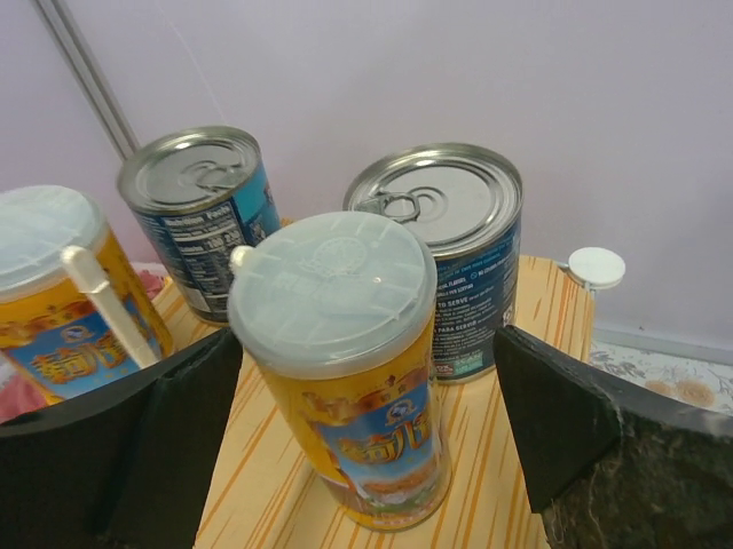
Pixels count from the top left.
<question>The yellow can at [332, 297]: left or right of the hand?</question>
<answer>Left</answer>
